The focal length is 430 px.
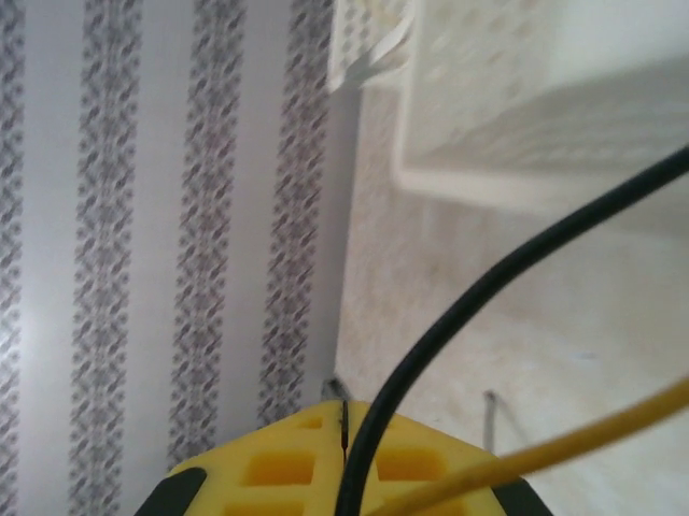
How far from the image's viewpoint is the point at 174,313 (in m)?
0.63

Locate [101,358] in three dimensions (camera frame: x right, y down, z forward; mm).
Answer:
(-353, 140, 610)

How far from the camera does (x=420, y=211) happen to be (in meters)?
0.39

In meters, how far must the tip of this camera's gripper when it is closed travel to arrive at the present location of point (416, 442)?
0.03

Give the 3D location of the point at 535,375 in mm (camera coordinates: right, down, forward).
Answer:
(104, 62, 231)

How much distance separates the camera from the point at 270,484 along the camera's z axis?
0.07m

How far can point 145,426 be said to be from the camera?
639 mm

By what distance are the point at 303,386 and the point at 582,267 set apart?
560mm

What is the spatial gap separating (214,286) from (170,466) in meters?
0.29

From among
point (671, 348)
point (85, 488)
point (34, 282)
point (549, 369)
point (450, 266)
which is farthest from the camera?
point (85, 488)

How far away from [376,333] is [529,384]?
0.25 metres

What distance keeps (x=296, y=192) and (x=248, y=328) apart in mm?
223

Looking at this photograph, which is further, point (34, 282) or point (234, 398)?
point (234, 398)

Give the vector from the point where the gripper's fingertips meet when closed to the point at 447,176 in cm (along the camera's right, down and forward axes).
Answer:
(4.1, -7.0, 8.0)

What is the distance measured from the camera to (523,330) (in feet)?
0.80

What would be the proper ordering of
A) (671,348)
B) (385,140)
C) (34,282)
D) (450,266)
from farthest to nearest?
(34,282) > (385,140) > (450,266) > (671,348)

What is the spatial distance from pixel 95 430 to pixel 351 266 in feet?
1.48

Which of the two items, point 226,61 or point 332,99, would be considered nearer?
point 226,61

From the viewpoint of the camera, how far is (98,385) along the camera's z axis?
0.61 meters

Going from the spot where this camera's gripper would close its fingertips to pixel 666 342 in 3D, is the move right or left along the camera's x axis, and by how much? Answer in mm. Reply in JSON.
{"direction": "right", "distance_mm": 125}

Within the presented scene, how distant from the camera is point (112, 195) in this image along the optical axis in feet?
1.92

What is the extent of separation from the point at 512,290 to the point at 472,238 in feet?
0.19

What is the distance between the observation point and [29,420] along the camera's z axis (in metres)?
0.60

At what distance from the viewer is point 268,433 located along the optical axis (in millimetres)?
75

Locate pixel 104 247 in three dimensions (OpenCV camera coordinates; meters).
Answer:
(-0.338, -0.021, 0.593)

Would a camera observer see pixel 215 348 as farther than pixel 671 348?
Yes

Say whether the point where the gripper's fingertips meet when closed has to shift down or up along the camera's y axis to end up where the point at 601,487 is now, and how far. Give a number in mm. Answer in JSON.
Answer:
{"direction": "down", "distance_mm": 65}
